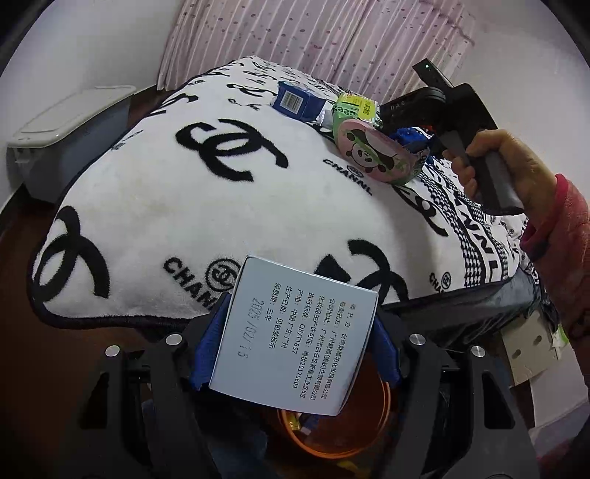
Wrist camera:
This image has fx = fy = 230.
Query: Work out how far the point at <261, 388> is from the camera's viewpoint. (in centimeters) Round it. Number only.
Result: 7
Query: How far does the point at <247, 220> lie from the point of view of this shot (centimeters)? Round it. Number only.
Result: 17
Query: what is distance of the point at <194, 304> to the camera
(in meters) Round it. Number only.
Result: 0.15
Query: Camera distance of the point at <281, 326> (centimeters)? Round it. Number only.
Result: 8
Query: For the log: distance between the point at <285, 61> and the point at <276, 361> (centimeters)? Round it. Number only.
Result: 246
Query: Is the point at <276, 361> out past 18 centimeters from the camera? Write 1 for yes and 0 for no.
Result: 0
